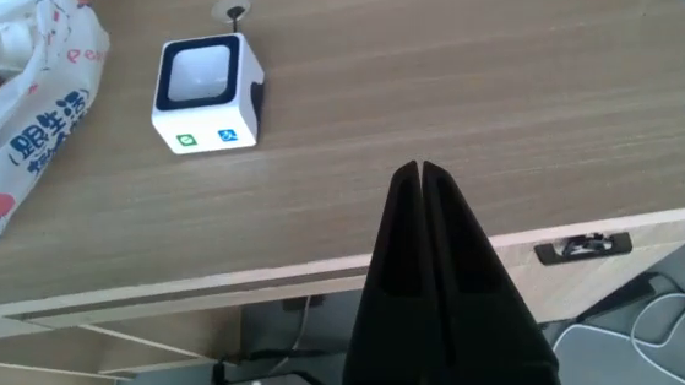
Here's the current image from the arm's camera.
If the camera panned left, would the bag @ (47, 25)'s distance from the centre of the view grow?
no
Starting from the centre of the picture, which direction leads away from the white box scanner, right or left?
right
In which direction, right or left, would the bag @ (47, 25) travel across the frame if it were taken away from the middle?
left
